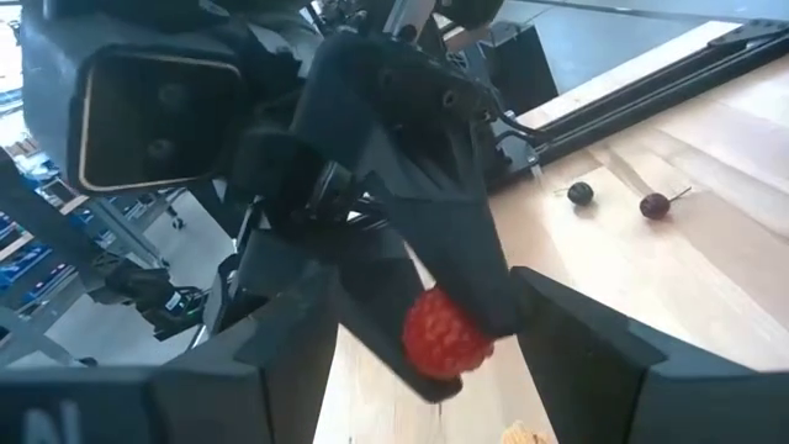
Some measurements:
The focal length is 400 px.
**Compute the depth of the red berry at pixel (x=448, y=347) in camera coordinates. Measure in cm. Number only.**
9.4

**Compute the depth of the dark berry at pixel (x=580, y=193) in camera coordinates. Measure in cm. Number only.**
43.0

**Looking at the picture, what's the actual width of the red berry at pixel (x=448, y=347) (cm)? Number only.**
2.0

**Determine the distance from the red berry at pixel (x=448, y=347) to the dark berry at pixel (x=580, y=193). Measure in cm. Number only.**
38.9

